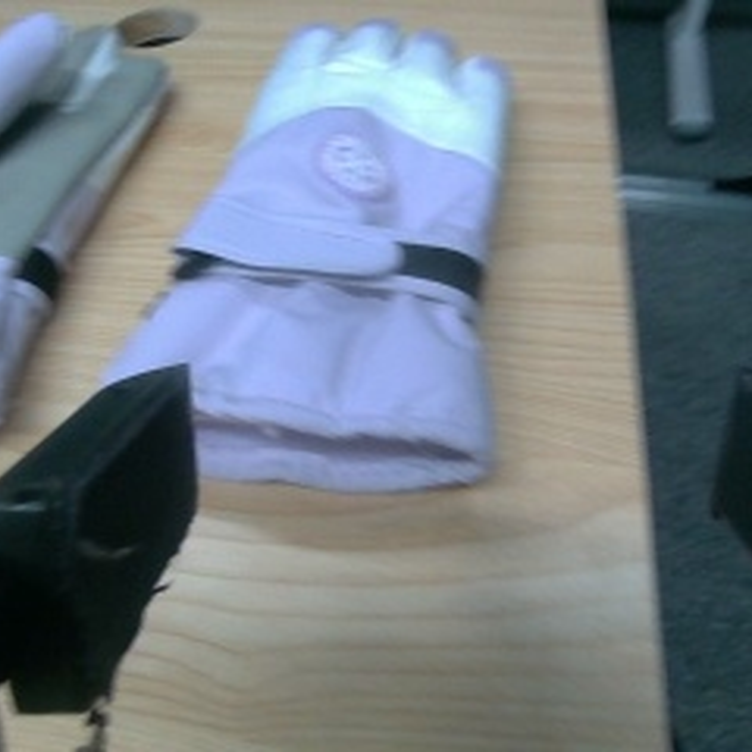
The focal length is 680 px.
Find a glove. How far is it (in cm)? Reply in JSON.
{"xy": [318, 311], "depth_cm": 19.7}
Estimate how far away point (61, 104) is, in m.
0.292
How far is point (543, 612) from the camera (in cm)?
17.5
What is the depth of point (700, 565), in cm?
78.0
